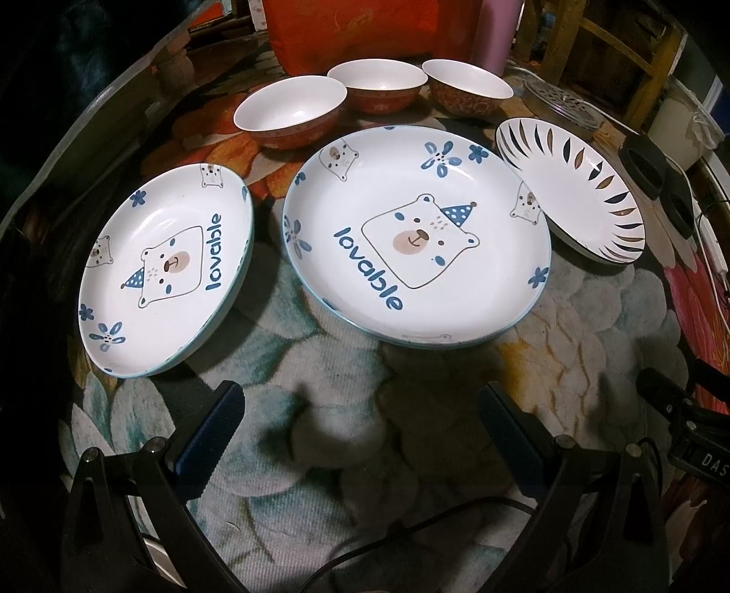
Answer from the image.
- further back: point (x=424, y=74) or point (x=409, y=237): point (x=424, y=74)
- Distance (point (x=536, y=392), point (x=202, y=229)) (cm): 28.5
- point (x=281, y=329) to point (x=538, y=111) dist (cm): 44.4
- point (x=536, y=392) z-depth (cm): 16.2
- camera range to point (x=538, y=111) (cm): 28.0
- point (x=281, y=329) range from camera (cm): 17.9
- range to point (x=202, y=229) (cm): 20.0
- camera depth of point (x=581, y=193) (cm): 22.9
